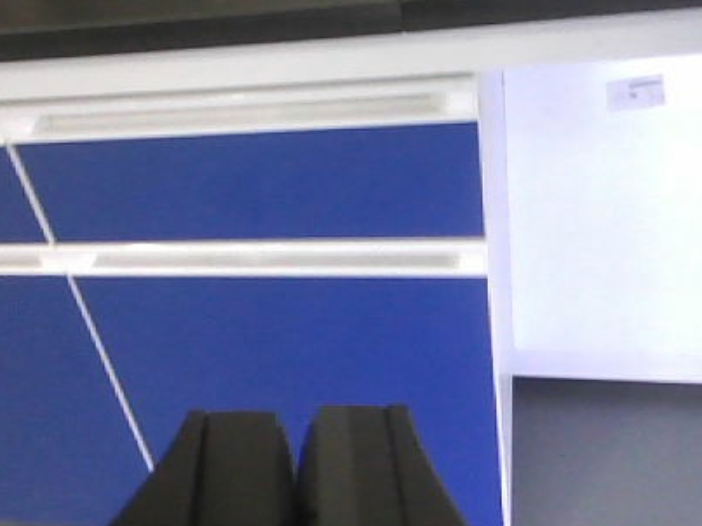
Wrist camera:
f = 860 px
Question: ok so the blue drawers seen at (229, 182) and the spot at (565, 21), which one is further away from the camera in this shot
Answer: blue drawers seen at (229, 182)

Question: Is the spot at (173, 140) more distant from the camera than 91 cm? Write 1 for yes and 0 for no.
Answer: 0

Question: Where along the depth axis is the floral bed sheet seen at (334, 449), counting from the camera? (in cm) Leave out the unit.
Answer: can't see any floral bed sheet

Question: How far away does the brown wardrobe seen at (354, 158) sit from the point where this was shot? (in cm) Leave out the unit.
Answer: not in this picture

